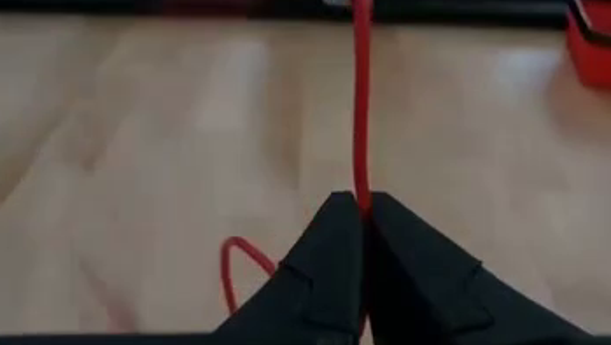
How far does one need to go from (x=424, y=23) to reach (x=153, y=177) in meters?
0.324

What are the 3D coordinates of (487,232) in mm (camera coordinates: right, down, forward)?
(104, 33, 326)

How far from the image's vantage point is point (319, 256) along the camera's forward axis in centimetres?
7.6

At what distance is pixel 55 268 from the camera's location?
29.5 centimetres

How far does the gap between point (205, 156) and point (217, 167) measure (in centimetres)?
1.4

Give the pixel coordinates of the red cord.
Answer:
(359, 102)

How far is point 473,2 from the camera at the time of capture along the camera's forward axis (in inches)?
22.00

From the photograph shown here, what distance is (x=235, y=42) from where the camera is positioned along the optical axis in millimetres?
505

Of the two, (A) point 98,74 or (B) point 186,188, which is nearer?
(B) point 186,188

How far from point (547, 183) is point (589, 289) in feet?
0.280

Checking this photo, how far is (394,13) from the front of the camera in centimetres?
54.4

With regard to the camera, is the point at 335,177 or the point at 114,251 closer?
the point at 114,251

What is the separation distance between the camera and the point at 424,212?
0.336 meters

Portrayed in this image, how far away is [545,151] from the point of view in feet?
1.275

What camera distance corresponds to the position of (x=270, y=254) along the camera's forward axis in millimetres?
308

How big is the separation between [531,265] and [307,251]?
0.262 meters

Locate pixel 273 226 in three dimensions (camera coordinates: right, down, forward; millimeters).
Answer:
(-18, 30, 325)

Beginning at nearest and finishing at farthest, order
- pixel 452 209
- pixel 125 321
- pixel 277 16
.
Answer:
pixel 125 321, pixel 452 209, pixel 277 16
